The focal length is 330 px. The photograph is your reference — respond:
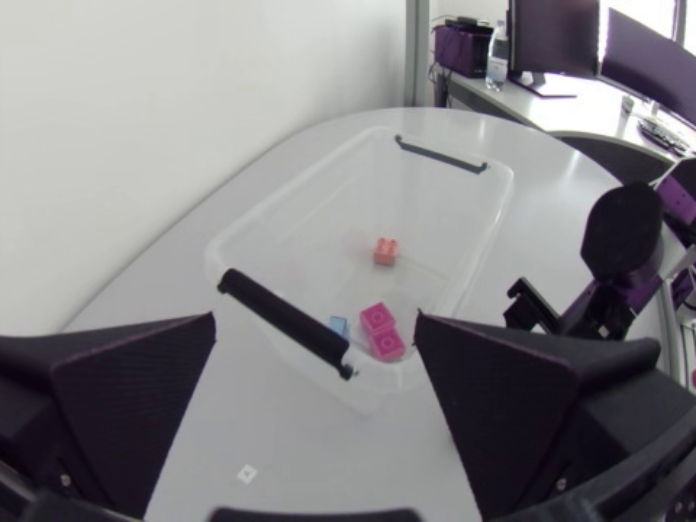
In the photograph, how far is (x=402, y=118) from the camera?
0.84 metres

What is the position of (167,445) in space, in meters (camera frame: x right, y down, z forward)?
(-0.046, 0.050, 0.067)

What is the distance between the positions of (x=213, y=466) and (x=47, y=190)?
0.42 metres

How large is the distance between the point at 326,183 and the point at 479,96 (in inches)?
44.65

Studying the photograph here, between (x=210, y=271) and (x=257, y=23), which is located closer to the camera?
(x=210, y=271)

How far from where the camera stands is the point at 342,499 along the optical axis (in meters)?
0.26

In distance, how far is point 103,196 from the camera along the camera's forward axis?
0.40 metres

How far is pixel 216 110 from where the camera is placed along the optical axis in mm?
548

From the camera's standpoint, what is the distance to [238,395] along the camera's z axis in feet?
1.10

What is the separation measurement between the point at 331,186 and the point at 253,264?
0.415 ft

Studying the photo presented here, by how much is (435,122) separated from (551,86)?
3.004 feet

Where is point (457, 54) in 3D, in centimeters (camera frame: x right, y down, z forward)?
(47.7, -83.5, 111.1)

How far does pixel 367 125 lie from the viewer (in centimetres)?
80.1

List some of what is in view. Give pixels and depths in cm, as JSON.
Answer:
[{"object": "pink brick", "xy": [379, 324], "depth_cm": 38.0}, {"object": "container", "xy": [292, 196], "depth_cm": 30.9}]

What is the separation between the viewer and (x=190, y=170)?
546 mm

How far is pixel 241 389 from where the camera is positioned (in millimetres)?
341

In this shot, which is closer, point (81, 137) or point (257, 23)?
point (81, 137)

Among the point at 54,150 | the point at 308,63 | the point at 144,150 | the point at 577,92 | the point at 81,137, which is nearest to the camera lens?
the point at 54,150
